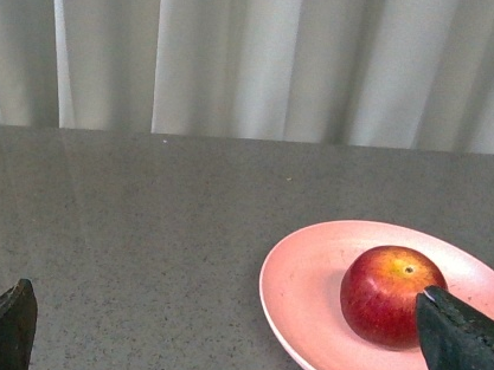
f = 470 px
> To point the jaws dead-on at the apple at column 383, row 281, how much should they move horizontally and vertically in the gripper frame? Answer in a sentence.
Aligning the claw with the apple at column 383, row 281 in the end effector's frame takes 14.7 cm to the right and 16.2 cm down.
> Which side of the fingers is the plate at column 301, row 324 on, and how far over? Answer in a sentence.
The left/right gap between the gripper fingers and the plate at column 301, row 324 measures 9.7 cm to the right.
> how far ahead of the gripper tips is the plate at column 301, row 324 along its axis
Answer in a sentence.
Depth-wise, along the approach, the plate at column 301, row 324 lies in front of the fingers by 21.9 cm.
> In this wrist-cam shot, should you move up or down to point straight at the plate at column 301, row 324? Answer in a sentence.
Per the wrist feed, pointing the jaws at the plate at column 301, row 324 needs a move down.
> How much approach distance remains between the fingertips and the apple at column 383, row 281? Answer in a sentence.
Ignoring sideways offset, the apple at column 383, row 281 is ahead of the fingertips along the gripper's pointing direction by 20.0 cm.
